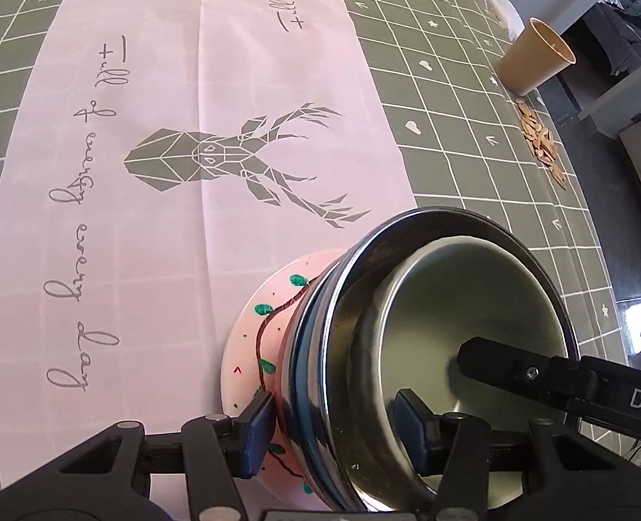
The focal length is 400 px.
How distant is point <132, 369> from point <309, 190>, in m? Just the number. 0.160
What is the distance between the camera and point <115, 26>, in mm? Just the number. 275
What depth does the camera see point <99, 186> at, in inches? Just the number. 8.8
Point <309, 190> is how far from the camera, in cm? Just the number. 27.1
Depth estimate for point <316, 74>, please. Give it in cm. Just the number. 31.9
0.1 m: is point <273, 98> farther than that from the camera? yes
